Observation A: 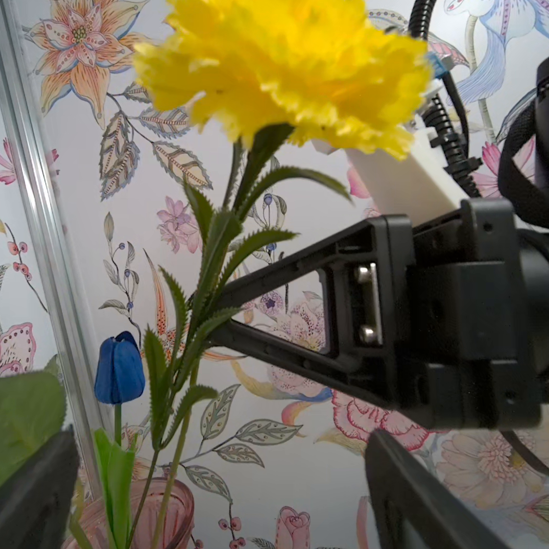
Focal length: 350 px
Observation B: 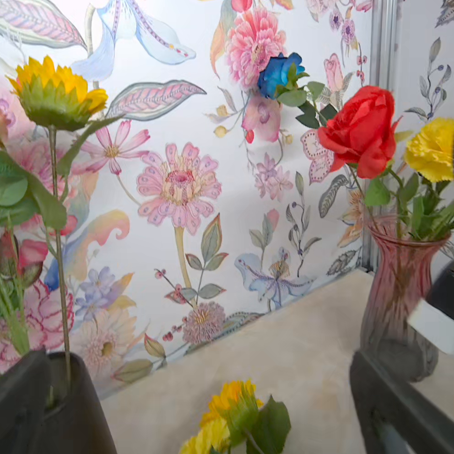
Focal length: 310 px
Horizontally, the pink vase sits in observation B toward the right.
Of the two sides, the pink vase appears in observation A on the left.
